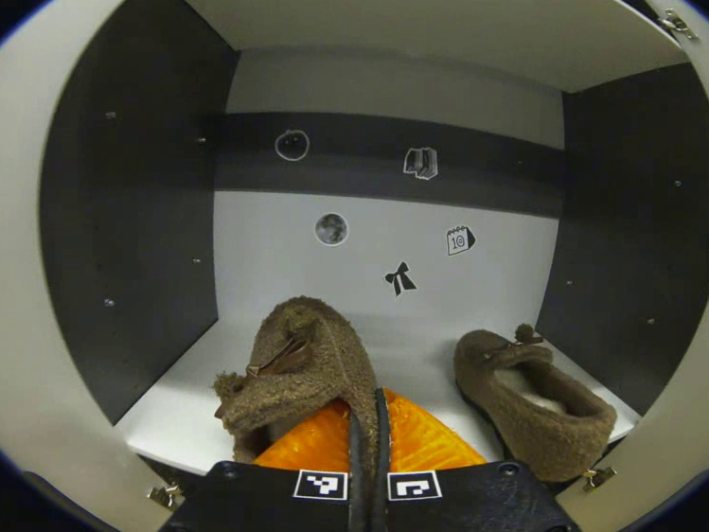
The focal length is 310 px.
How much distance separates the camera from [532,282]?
422 millimetres

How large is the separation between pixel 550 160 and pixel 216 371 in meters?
0.55

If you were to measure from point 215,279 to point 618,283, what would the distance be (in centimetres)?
52.1

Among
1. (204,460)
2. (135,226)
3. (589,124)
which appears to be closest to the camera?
(204,460)

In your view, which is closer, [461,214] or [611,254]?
[611,254]

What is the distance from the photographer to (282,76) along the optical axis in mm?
307

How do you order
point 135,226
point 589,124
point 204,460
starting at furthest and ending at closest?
point 589,124, point 135,226, point 204,460

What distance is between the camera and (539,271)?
1.364 feet

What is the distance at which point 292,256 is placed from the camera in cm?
39.5

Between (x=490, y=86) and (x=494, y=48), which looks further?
(x=490, y=86)

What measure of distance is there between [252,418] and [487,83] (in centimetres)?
47.6

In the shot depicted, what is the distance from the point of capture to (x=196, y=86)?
0.807 feet

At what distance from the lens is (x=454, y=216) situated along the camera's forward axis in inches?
15.15

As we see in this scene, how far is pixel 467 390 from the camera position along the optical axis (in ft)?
0.80

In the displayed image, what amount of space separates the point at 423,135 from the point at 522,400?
0.35 m

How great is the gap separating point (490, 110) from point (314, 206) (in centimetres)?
28.5

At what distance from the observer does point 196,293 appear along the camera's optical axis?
1.145ft

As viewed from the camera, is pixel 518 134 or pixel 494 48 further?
pixel 518 134

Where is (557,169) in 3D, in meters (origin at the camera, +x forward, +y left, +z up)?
(0.360, -0.303, 0.165)

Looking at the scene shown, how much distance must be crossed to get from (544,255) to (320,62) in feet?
1.49

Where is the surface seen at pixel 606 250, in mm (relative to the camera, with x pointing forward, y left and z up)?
(270, -301, 20)

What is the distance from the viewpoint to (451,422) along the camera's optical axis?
0.24 metres

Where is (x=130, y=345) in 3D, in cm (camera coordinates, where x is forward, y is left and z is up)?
(20.7, 20.2, -8.0)
